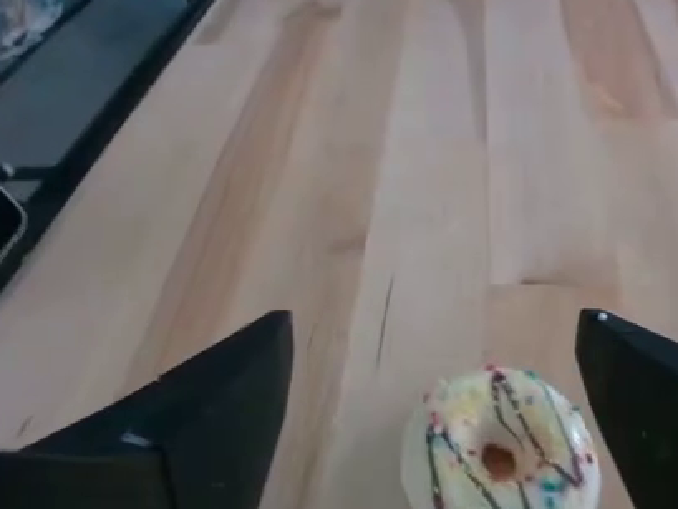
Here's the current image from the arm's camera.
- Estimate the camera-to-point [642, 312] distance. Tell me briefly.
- Point [642, 312] has a depth from the camera of 16.4 centimeters.
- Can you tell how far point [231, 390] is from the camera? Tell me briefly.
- The camera is separated from point [231, 390] by 7.8 centimeters.
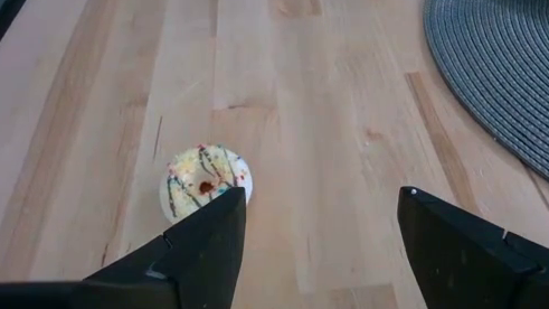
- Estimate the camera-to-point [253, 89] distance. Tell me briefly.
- Point [253, 89] has a depth from the camera of 25.2 centimeters.
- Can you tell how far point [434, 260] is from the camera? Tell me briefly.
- The camera is separated from point [434, 260] by 8.6 centimeters.
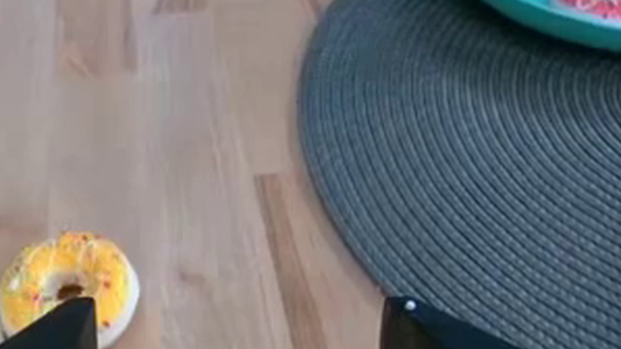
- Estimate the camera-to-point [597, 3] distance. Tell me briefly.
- Point [597, 3] has a depth from the camera of 34.5 centimeters.
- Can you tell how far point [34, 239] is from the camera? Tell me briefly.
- The camera is separated from point [34, 239] by 25.6 centimeters.
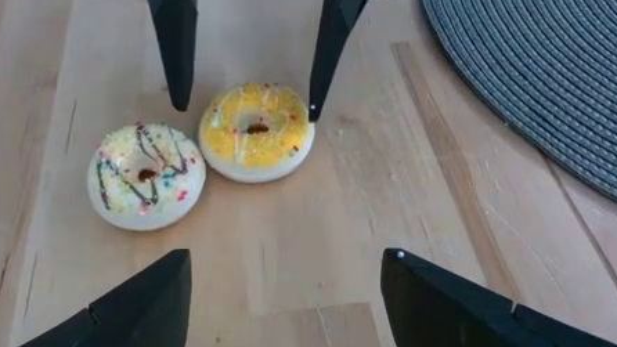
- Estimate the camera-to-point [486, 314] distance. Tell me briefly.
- Point [486, 314] has a depth from the camera of 7.6 centimeters.
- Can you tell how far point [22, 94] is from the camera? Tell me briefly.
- The camera is separated from point [22, 94] by 22.4 centimeters.
